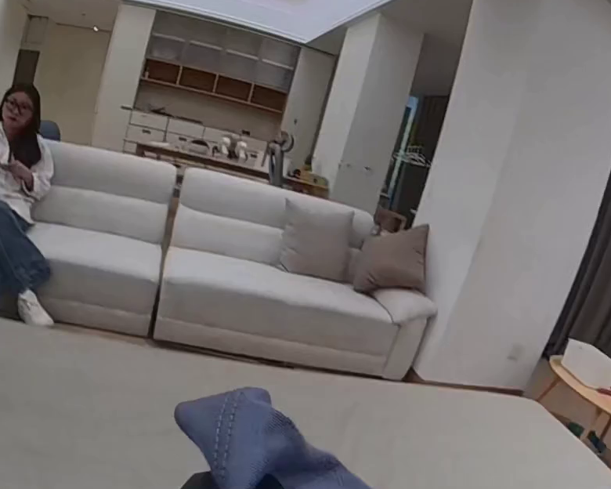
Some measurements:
<question>Which is nearer to us in this shot, the surface at (253, 304) or the surface at (173, 40)? Reply in plain English.</question>
<answer>the surface at (253, 304)</answer>
<question>From the camera, how far is the surface at (496, 45)? Report lengths in metres. Reply in plain English.</question>
<answer>It's about 2.10 meters away.</answer>
<question>Quick one: depth of the surface at (58, 177)? Report lengths in metres. Reply in plain English.</question>
<answer>It's roughly 2.14 meters from the lens.</answer>
<question>How far from the camera would you say the surface at (518, 476) is? Report lengths in metres. Reply in plain English.</question>
<answer>0.90 meters, roughly.</answer>
<question>Tell me the distance from the viewpoint to the surface at (400, 294). Report lengths in metres. Reply in plain English.</question>
<answer>Maybe 2.26 meters.</answer>
<question>Does the surface at (154, 294) lie beyond 2.3 meters of the camera? (yes/no)</question>
<answer>no</answer>
<question>What's the spatial distance between the surface at (400, 294) and the surface at (496, 45)? Report lengths in metres. Reply in plain English.</question>
<answer>Around 1.41 meters, point to point.</answer>
